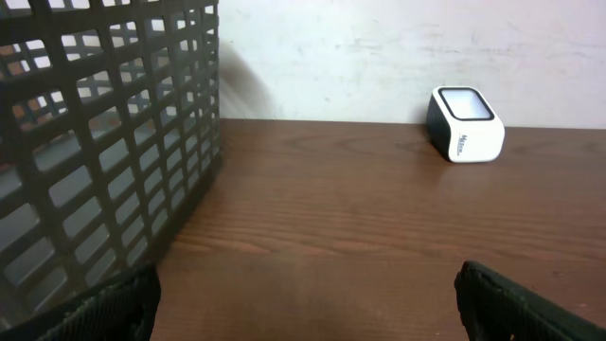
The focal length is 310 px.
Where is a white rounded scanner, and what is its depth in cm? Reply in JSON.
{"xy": [466, 128], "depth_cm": 45.4}
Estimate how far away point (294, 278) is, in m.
0.299
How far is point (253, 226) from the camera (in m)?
0.359
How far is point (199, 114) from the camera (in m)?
0.342
